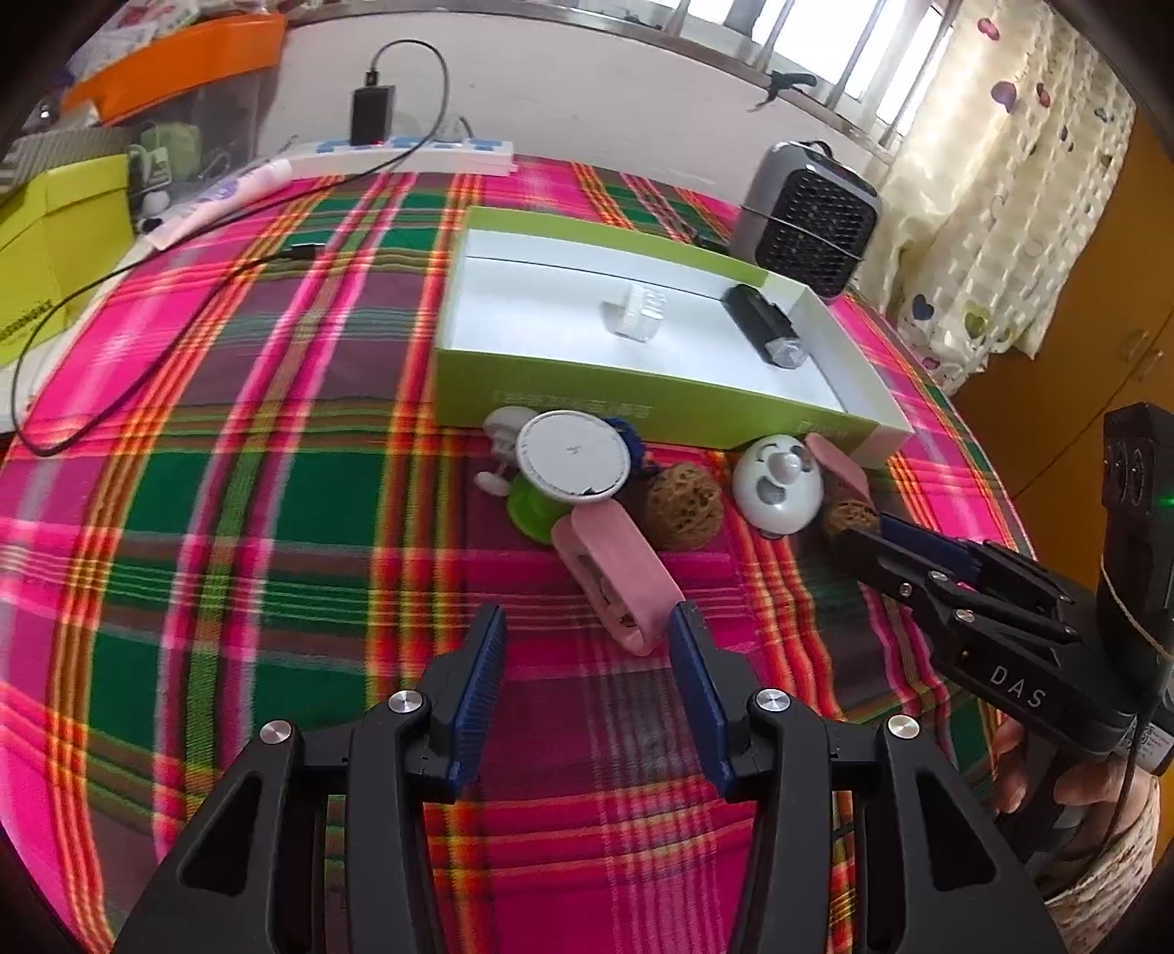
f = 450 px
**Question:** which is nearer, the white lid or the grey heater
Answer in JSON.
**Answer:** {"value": "white lid"}

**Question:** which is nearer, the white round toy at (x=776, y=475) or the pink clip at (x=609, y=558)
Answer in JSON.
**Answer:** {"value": "pink clip"}

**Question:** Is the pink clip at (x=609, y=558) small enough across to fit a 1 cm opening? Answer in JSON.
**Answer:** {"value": false}

